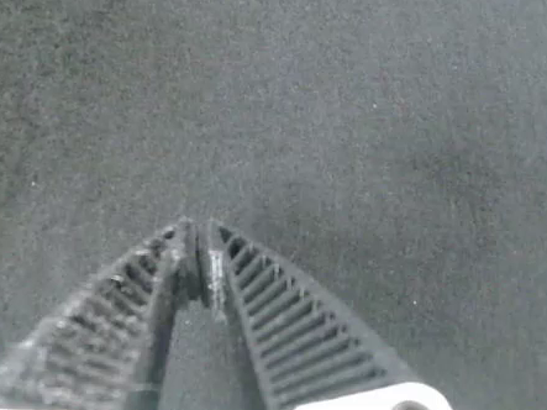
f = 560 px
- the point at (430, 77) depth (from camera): 21 cm.
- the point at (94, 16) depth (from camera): 19 cm.
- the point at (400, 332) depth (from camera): 18 cm.
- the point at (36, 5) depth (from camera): 18 cm.
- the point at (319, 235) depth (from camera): 18 cm.
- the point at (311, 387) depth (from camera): 9 cm.
